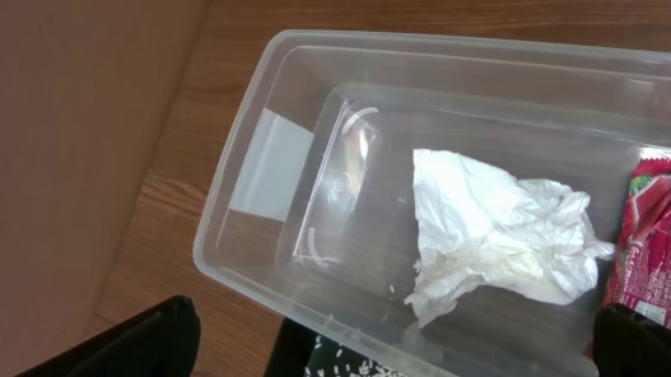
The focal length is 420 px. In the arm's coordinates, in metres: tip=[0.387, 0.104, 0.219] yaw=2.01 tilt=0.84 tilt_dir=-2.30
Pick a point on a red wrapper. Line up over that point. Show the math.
Red wrapper: at (667, 182)
Spot straight below the gripper: (521, 308)
Gap right in the image ≈ 0.097 m
Gap up in the image ≈ 0.075 m
Image right, in the arm's axes = (cos(yaw), sin(yaw)) = (cos(2.01), sin(2.01)) = (-0.425, 0.905)
Image up, in the arm's axes = (-sin(yaw), cos(yaw)) = (-0.905, -0.425)
Move = gap right × image right + gap up × image up = 0.097 × (-0.425, 0.905) + 0.075 × (-0.905, -0.425) = (-0.109, 0.056) m
Target = tip + move = (0.387, 0.104) + (-0.109, 0.056) = (0.278, 0.160) m
Length of the move = √((-0.109)² + 0.056²) = 0.123 m
Lined up to begin with (within 0.02 m)? 0.123 ≥ 0.02, so no
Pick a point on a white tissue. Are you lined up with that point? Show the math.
White tissue: at (506, 237)
Spot straight below the gripper: (521, 308)
Gap right in the image ≈ -0.002 m
Gap up in the image ≈ 0.044 m
Image right, in the arm's axes = (cos(yaw), sin(yaw)) = (cos(2.01), sin(2.01)) = (-0.425, 0.905)
Image up, in the arm's axes = (-sin(yaw), cos(yaw)) = (-0.905, -0.425)
Move = gap right × image right + gap up × image up = -0.002 × (-0.425, 0.905) + 0.044 × (-0.905, -0.425) = (-0.039, -0.021) m
Target = tip + move = (0.387, 0.104) + (-0.039, -0.021) = (0.348, 0.083) m
Length of the move = √((-0.039)² + (-0.021)²) = 0.044 m
Lined up (within 0.02 m)? 0.044 ≥ 0.02, so no
